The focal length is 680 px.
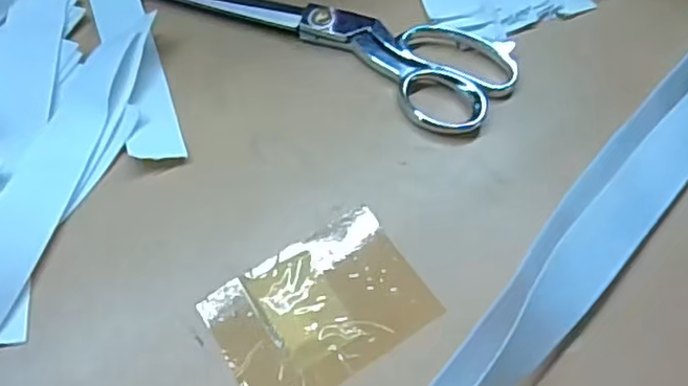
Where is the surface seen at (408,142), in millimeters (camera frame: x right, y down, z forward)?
(36, -28, 384)

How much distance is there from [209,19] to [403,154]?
0.15 metres

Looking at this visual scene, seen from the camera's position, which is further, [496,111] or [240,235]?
[496,111]

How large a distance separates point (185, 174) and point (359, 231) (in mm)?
99

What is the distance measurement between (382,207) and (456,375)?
10.8 cm

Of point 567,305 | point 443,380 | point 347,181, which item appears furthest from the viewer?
point 347,181

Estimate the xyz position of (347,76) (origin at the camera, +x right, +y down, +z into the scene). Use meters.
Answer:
(0.002, -0.070, 0.408)

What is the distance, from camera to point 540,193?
14.09 inches

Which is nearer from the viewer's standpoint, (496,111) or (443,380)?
(443,380)

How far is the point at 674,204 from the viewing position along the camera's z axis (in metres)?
0.37

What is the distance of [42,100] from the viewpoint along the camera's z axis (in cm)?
37.7

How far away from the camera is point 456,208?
359mm

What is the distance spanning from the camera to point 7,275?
12.55 inches

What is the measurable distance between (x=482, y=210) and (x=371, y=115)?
0.09 meters

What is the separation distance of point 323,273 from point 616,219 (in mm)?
150

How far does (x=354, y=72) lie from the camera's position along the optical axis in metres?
0.41

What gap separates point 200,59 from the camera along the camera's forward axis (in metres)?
0.41

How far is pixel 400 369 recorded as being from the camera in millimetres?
314

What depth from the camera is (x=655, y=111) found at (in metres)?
0.39

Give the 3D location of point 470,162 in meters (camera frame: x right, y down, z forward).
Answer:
(0.070, -0.017, 0.375)

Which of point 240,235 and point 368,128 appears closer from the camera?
point 240,235

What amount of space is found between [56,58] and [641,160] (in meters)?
0.34

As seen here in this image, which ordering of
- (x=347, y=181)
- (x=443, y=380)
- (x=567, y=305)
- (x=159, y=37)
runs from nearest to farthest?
(x=443, y=380) < (x=567, y=305) < (x=347, y=181) < (x=159, y=37)
